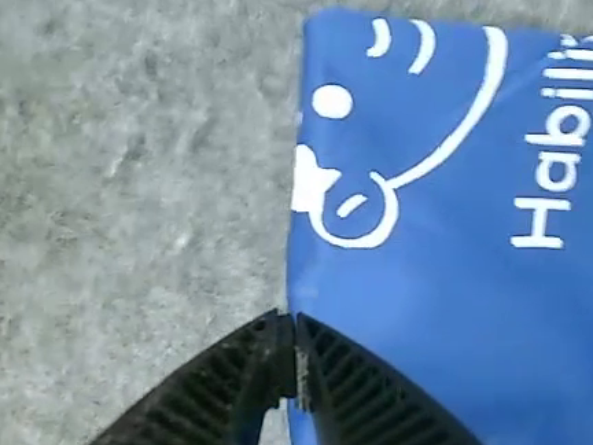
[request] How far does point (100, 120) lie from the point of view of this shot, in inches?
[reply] The depth is 8.5 inches.
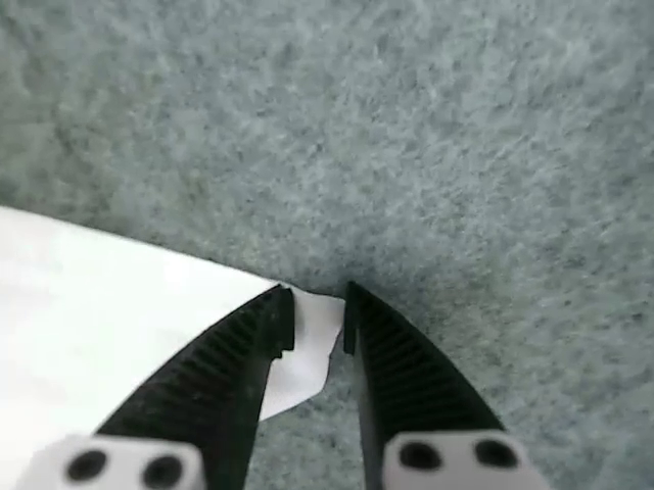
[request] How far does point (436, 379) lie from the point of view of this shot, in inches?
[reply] The depth is 3.7 inches.
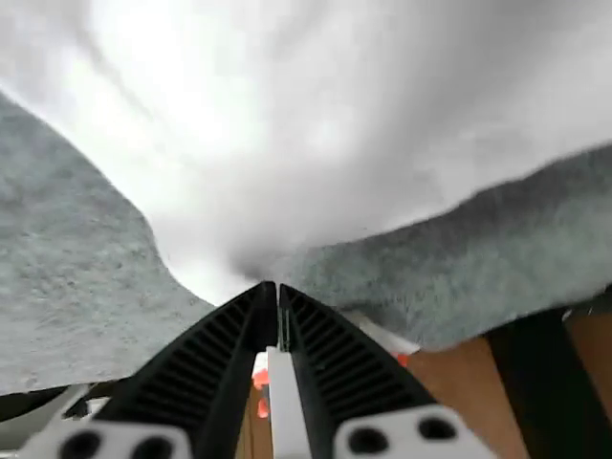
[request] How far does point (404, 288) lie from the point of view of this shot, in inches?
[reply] The depth is 8.9 inches.
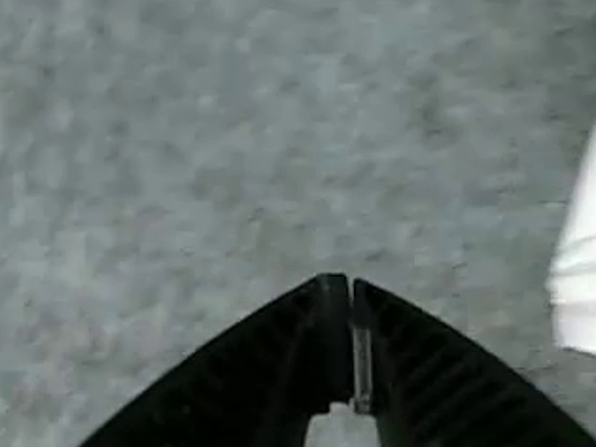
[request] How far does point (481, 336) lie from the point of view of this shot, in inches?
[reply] The depth is 8.4 inches.
